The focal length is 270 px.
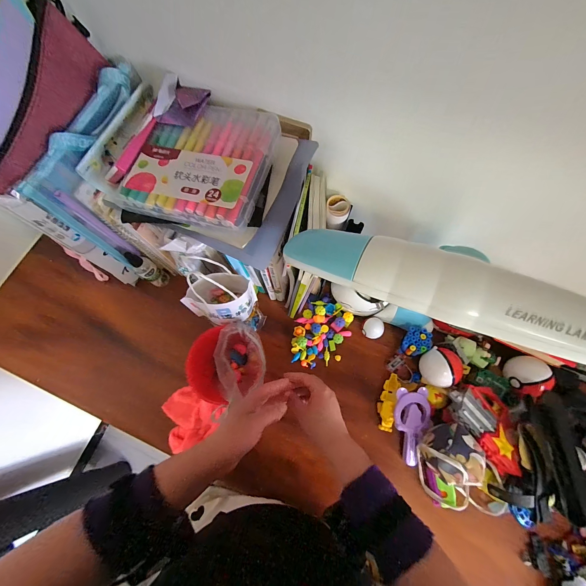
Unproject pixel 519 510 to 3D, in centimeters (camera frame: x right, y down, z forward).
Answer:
(37.9, 36.4, 45.1)

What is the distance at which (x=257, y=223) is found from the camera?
36.6 centimetres

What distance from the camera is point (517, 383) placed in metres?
0.51

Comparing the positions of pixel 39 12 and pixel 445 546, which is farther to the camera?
pixel 445 546

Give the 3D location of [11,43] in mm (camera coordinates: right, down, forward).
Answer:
(-295, -262, 282)

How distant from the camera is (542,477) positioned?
0.44 meters

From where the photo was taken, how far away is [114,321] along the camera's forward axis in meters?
0.70

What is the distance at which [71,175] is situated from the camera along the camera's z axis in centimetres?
37.4

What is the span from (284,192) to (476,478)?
550mm

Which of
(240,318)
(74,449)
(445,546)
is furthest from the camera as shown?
(74,449)

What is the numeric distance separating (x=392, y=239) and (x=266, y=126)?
9.85 inches

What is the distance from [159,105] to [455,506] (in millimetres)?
821

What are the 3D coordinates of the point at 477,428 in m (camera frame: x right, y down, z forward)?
(0.329, 0.242, 0.482)

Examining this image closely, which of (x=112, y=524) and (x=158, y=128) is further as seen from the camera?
(x=158, y=128)

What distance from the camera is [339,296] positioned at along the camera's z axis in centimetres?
55.2

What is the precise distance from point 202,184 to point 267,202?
0.291 feet

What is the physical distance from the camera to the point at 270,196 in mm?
382

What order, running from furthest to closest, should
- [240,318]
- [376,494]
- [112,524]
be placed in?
[240,318], [376,494], [112,524]

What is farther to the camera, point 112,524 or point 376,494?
point 376,494

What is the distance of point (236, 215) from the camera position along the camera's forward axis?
1.089 feet

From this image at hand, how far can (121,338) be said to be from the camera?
2.329 feet

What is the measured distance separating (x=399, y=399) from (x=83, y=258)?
0.72m

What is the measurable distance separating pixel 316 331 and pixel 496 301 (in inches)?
15.53
